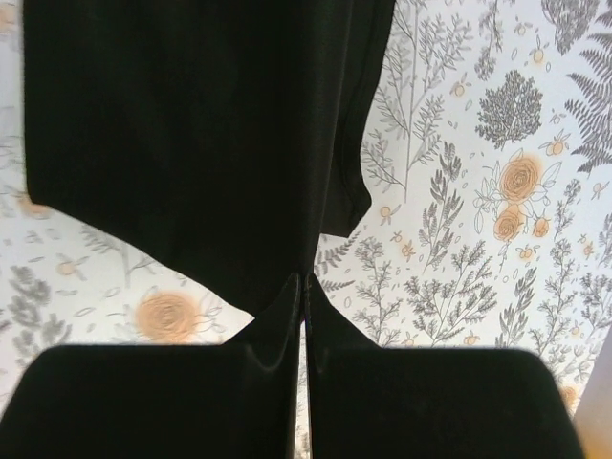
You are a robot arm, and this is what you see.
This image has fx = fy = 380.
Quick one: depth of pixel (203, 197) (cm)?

23.6 centimetres.

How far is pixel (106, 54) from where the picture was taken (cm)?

21.3 centimetres.

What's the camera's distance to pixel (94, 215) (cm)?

24.4 centimetres.

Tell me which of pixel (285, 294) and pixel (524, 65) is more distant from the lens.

Pixel (524, 65).

